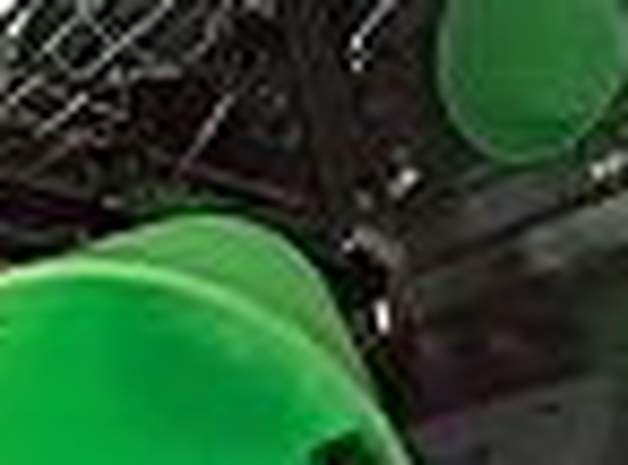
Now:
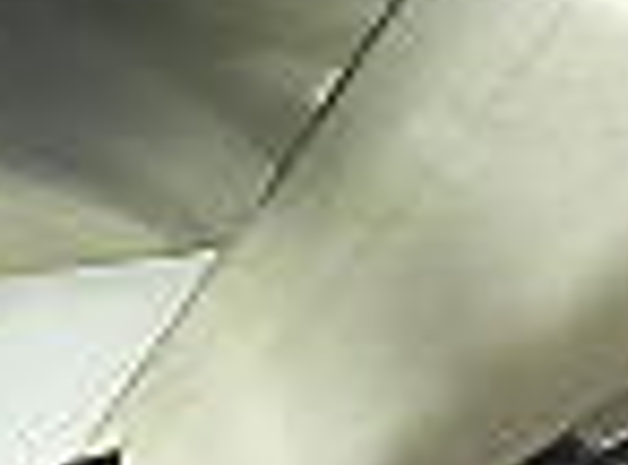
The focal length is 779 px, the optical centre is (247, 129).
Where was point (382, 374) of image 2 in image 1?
out of view
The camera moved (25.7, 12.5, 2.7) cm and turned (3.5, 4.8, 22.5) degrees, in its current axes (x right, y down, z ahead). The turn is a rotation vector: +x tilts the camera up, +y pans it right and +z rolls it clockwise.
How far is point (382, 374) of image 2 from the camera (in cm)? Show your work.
Match in image 1: out of view, so can't triangulate
Depth by eye ≈ 85.2 cm
